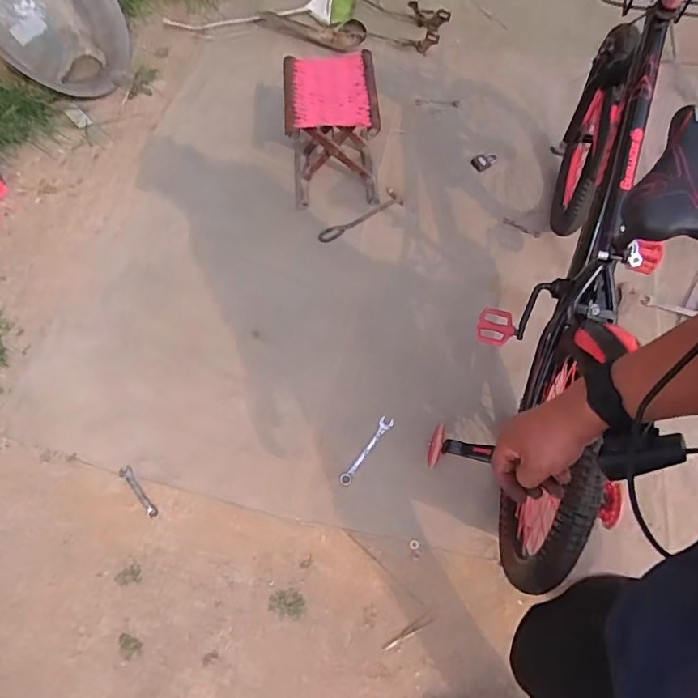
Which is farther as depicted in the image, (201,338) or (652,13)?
(201,338)

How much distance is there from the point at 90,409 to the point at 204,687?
708 mm

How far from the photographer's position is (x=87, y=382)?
129.7 cm

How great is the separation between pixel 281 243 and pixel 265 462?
0.70m

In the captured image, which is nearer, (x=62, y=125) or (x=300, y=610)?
(x=300, y=610)

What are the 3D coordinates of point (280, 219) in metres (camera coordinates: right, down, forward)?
(-0.218, -0.412, 1.554)

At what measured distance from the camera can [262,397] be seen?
1.27 meters

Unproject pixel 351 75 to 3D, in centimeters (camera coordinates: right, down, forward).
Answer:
(0.8, -78.4, 139.8)

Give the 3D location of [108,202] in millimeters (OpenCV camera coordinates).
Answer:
(-765, -469, 1554)

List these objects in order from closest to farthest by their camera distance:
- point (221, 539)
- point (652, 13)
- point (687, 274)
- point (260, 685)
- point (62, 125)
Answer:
1. point (652, 13)
2. point (260, 685)
3. point (221, 539)
4. point (687, 274)
5. point (62, 125)

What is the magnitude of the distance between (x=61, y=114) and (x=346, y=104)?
1.04 m

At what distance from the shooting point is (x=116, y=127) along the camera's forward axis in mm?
1729

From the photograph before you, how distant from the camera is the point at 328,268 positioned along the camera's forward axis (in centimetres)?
152.8

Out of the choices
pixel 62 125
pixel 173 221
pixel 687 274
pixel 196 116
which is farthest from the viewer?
pixel 196 116

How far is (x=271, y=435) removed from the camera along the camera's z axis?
123.5cm

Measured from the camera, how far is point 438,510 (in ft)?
3.72

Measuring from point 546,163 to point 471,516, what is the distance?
113.6 centimetres

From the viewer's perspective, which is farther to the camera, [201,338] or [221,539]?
[201,338]

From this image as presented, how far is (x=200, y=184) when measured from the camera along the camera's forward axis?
5.001 feet

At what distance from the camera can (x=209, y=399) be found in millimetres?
1284

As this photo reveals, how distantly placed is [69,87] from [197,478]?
150.0 centimetres

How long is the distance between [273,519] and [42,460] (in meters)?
0.59

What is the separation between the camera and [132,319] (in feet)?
4.54
